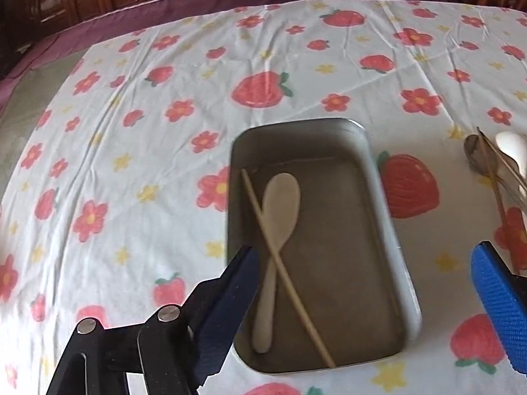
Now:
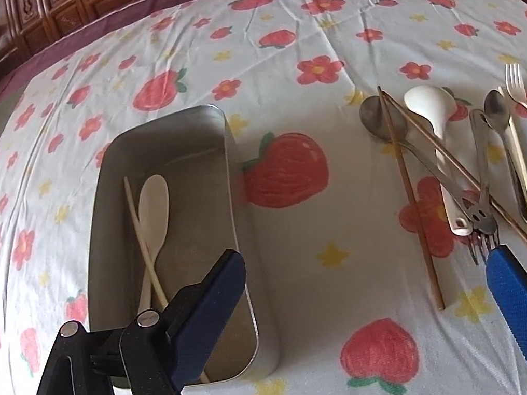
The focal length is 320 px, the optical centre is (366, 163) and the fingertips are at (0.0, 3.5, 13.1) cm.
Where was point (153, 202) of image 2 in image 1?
[279, 198]
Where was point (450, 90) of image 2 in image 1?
out of view
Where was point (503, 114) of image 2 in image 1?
out of view
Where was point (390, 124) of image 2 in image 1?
[488, 161]
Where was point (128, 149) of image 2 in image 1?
[255, 144]
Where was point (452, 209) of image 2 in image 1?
out of view
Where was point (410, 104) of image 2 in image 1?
[501, 146]
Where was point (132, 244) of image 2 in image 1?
[251, 234]
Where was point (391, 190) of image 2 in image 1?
[488, 214]
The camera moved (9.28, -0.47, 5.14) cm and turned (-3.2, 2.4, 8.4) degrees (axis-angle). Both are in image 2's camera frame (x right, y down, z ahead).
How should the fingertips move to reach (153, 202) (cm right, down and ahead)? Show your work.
Match in image 1: (279, 198)
Lens distortion: too large to triangulate
Estimated depth: about 21.5 cm
Right of the camera: about -17.2 cm
Down from the camera: about 3.2 cm
From the fingertips = (right, down, depth) - fingertips = (-17.2, 3.2, 21.5) - (0.0, 3.5, 13.1) = (-17.2, -0.3, 8.4) cm
Between the fingers? no
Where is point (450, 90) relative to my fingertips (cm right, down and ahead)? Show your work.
Match in image 1: out of view, so can't triangulate
Estimated depth: about 32.9 cm
Right of the camera: about 9.0 cm
Down from the camera: about -7.8 cm
From the fingertips = (right, down, depth) - fingertips = (9.0, -7.8, 32.9) - (0.0, 3.5, 13.1) = (9.0, -11.3, 19.8) cm
Between the fingers? no
